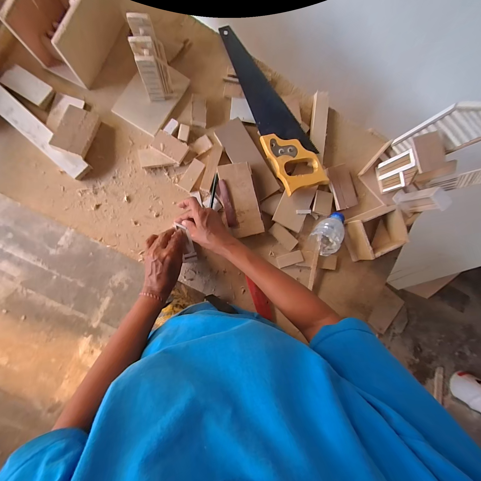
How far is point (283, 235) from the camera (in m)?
0.472
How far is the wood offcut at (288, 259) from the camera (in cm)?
48.1
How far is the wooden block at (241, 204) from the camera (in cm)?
44.7
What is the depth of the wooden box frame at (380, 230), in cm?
47.5
